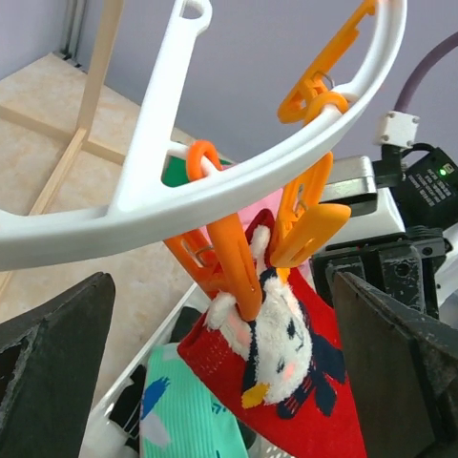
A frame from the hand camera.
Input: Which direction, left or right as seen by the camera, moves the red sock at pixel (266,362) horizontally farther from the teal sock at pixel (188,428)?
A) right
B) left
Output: A
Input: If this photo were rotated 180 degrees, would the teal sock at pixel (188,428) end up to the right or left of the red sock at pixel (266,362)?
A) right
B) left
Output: A
